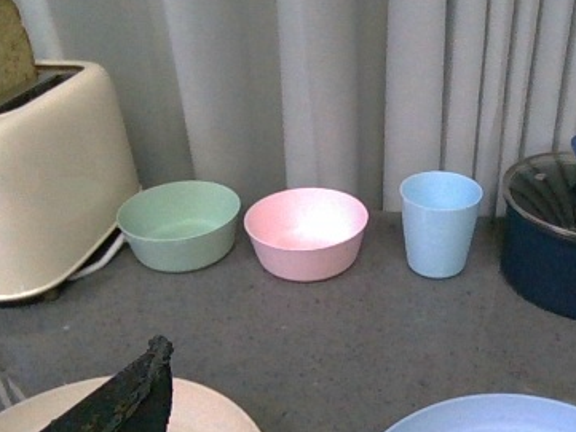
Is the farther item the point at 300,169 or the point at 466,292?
the point at 300,169

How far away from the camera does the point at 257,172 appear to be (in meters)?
0.74

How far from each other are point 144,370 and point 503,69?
22.61 inches

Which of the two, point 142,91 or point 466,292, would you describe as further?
point 142,91

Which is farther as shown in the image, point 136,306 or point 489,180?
point 489,180

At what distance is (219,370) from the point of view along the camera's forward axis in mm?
499

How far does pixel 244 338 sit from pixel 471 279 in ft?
0.71

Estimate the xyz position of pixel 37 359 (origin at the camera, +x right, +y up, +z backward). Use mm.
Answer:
(-194, -113, -526)

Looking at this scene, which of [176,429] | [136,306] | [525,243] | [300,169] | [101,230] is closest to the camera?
[176,429]

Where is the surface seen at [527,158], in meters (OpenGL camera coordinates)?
(0.234, 0.057, -0.598)

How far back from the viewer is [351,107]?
0.66 meters

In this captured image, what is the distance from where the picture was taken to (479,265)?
0.60m

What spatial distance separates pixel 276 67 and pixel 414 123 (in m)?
0.15

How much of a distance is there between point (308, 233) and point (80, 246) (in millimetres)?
213

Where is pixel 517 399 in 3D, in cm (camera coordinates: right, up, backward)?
(15.5, -12.4, -41.1)

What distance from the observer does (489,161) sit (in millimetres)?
652

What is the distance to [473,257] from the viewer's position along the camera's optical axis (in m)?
0.61

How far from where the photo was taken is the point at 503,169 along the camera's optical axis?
2.152 ft

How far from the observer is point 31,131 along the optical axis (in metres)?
0.54

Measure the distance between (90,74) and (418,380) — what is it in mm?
415

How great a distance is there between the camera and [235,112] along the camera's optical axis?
2.274 ft

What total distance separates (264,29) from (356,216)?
21.0 cm

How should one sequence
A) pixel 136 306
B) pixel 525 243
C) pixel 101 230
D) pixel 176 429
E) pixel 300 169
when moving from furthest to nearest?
1. pixel 300 169
2. pixel 101 230
3. pixel 136 306
4. pixel 525 243
5. pixel 176 429
